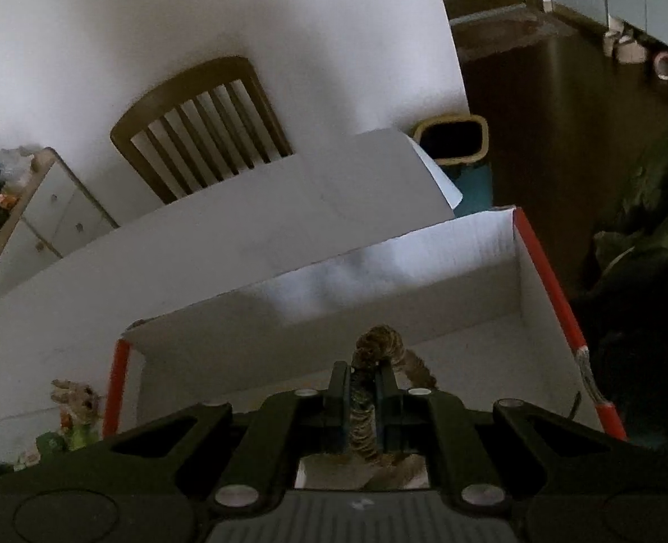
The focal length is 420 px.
The camera sees the spot at x=614, y=142 at a depth of 130.6 cm.
The camera sees the spot at x=399, y=25 at a depth of 101.6 cm.
The camera sees the spot at x=599, y=141 at a depth of 134.2 cm.
